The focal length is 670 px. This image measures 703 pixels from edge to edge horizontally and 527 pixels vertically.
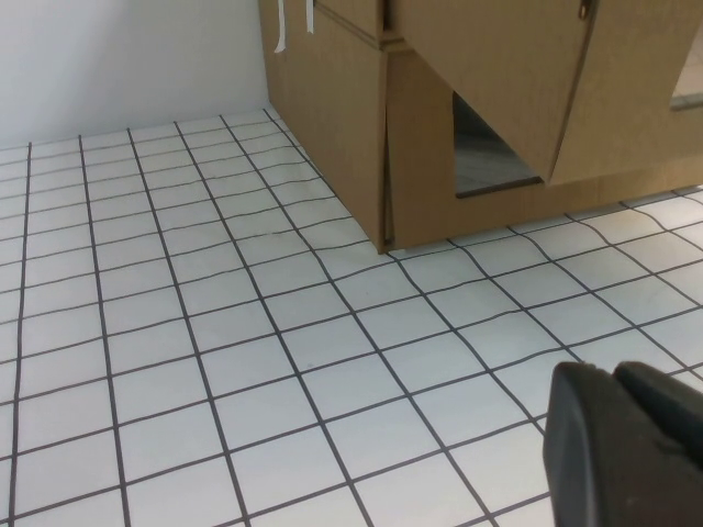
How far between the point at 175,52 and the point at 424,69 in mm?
357

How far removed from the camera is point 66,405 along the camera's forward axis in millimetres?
345

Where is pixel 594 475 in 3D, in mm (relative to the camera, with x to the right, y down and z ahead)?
(29, 25, 82)

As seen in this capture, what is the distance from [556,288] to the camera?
0.412 m

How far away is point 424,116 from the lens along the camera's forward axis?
40.1cm

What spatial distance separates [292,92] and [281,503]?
403mm

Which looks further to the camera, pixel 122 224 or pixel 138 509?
pixel 122 224

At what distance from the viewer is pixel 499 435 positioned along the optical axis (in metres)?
0.313

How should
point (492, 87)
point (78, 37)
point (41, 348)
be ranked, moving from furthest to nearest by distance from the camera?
point (78, 37)
point (41, 348)
point (492, 87)

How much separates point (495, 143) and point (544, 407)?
26.6cm

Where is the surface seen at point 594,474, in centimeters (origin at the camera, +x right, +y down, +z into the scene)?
(2.9, 2.5, 8.2)

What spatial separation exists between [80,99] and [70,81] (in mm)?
18

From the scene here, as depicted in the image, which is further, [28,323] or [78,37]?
[78,37]

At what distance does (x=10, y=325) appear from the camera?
0.408 metres

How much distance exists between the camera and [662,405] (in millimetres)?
98

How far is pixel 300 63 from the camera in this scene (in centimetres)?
54.6

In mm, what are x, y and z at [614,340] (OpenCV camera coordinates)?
(142, 38, 367)

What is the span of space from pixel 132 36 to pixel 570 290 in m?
0.468

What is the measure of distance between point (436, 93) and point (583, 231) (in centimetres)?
15.4

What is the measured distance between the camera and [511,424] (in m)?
0.318

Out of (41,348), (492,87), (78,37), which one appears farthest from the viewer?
(78,37)

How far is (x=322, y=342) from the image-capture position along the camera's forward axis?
0.379 meters

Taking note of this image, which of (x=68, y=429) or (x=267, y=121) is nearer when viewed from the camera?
(x=68, y=429)
